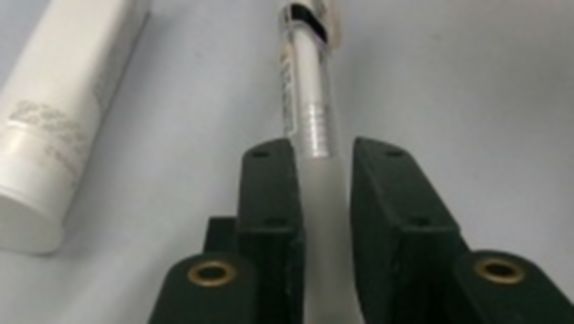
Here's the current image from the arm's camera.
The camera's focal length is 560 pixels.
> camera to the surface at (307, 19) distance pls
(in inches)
6.2 inches
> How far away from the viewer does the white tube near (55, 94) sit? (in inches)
5.0 inches
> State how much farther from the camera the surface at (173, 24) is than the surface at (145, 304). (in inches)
2.0 inches
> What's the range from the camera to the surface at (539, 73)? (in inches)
7.5 inches
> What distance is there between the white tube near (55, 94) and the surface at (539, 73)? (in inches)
6.0 inches
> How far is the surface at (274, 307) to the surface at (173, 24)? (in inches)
4.7 inches
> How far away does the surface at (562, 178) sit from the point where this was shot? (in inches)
6.5 inches
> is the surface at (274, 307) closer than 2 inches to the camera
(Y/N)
N
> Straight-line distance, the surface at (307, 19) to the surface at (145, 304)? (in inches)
3.4 inches
